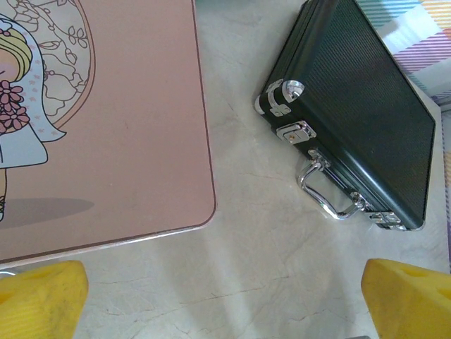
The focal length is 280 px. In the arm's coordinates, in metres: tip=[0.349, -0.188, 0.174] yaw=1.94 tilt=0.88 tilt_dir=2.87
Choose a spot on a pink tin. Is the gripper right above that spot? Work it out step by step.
Pink tin: pixel (106, 120)
Spot straight below the gripper: (106, 250)
Offset right in the picture ≈ -0.027 m
Offset up in the picture ≈ 0.071 m
Picture right, in the arm's axes = (cos(yaw), sin(yaw)) = (cos(1.94), sin(1.94)) = (-0.361, 0.933)
Picture up, in the arm's axes = (-sin(yaw), cos(yaw)) = (-0.933, -0.361)
Move = offset right × picture right + offset up × picture up = -0.027 × (-0.361, 0.933) + 0.071 × (-0.933, -0.361) = (-0.056, -0.051) m
New position = tip + move = (0.349, -0.188) + (-0.056, -0.051) = (0.293, -0.239) m
Length of the move = √((-0.056)² + (-0.051)²) = 0.076 m
Lined up (within 0.02 m)? 0.076 ≥ 0.02, so no
